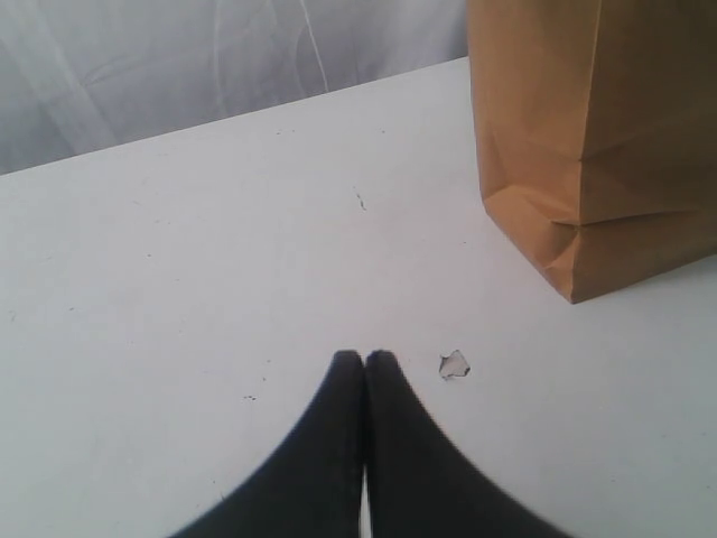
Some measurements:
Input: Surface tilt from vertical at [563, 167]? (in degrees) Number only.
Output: 5
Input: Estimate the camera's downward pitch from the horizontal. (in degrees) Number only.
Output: 42
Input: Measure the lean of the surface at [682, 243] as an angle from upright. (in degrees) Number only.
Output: 6
